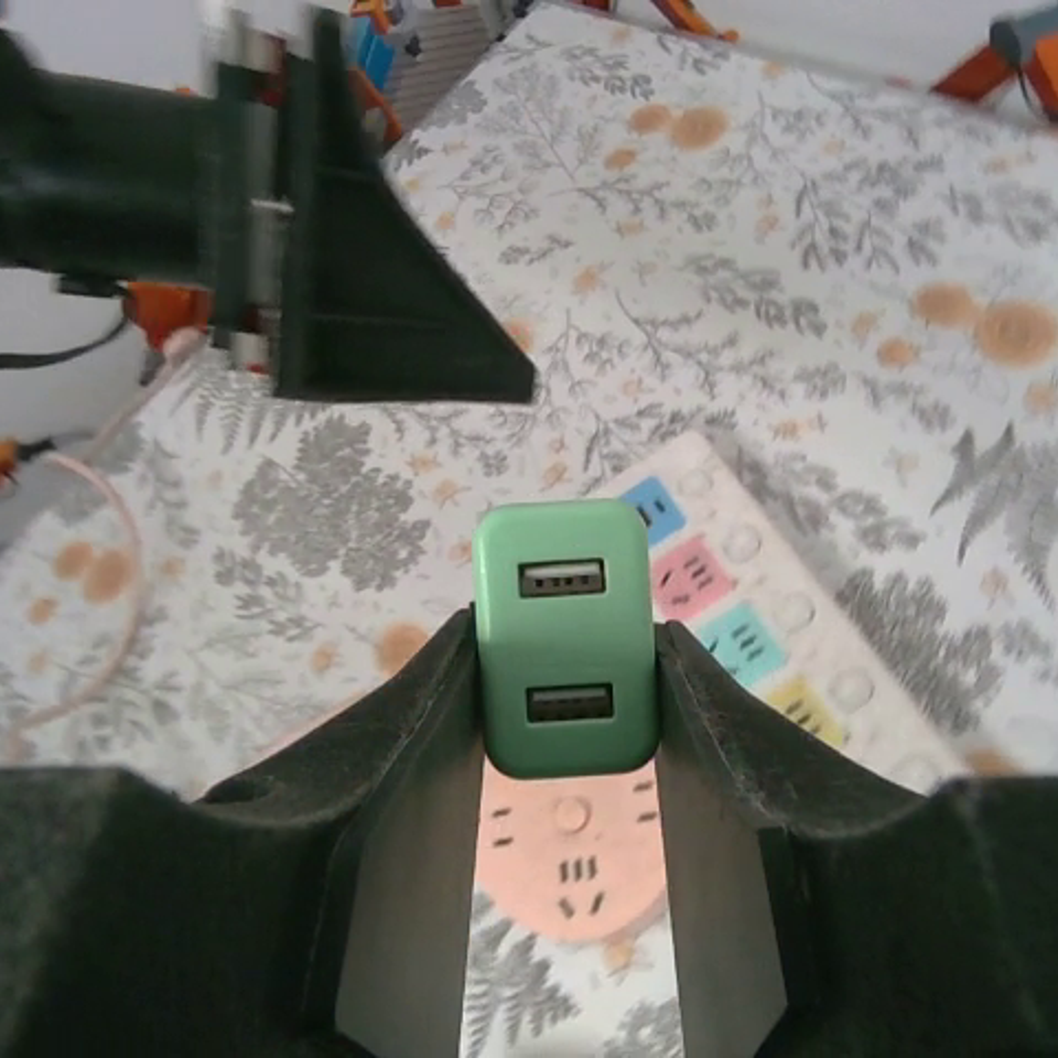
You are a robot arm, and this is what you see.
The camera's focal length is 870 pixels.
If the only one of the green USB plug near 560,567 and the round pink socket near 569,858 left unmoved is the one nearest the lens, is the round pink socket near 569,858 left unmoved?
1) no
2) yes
1)
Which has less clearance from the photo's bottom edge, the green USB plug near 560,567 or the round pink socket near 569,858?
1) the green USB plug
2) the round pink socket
2)
